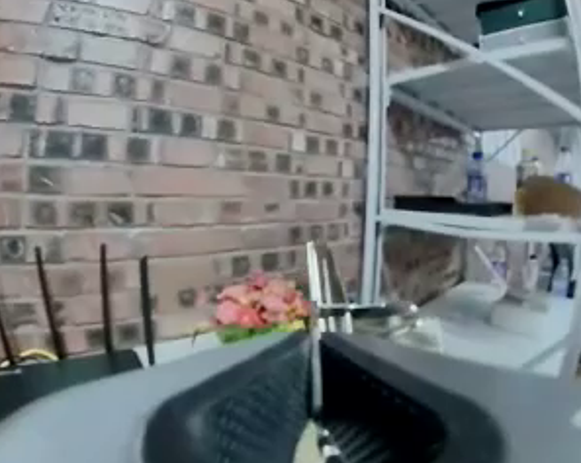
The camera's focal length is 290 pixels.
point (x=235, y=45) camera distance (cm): 57.9
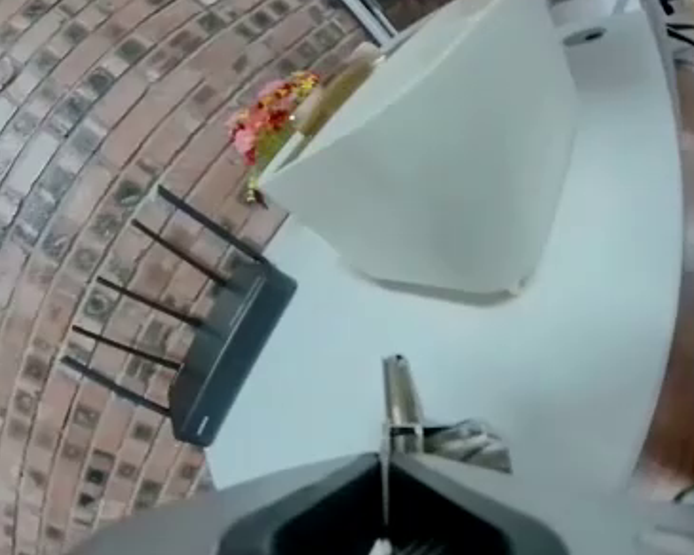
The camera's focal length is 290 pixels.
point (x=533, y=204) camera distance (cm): 13.2
